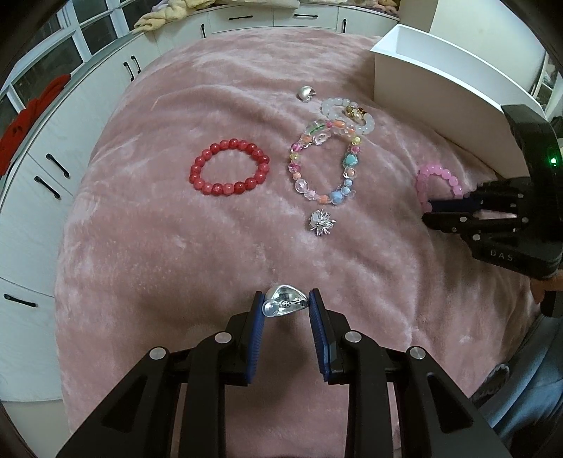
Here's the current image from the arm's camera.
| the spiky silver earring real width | 1.8 centimeters |
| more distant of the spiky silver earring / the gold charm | The gold charm |
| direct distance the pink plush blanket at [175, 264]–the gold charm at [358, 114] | 24.3 centimeters |
